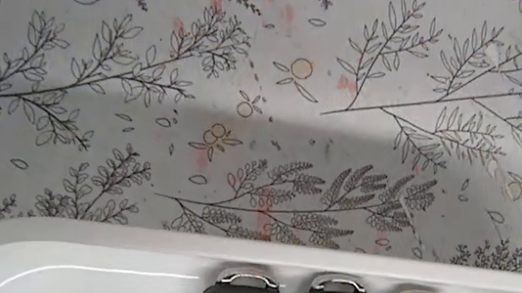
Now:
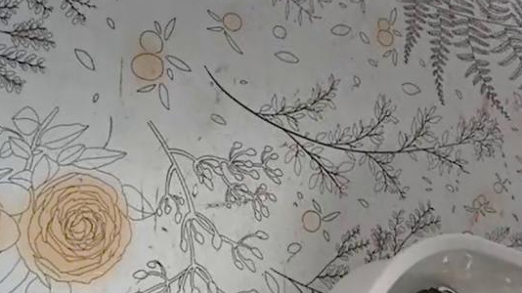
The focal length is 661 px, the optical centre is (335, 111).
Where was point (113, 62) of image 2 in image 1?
out of view
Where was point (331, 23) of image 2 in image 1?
out of view
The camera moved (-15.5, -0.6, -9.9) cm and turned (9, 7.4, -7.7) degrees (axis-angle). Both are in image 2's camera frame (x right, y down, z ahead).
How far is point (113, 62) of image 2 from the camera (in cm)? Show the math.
Match in image 1: out of view, so can't triangulate
Estimated depth ≈ 26.7 cm
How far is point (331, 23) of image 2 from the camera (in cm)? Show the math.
Match in image 1: out of view, so can't triangulate
Estimated depth ≈ 31.6 cm
